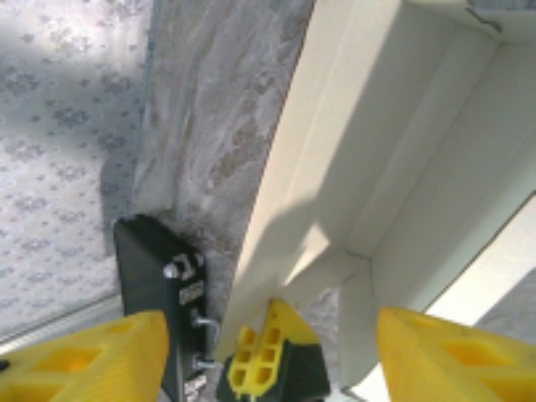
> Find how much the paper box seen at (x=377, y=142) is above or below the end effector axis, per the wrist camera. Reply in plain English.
Moving 0.6 inches up aligns it.
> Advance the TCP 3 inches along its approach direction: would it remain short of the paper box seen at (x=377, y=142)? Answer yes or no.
Yes
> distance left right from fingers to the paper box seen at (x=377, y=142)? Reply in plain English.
About 2.8 inches to the right, I think.
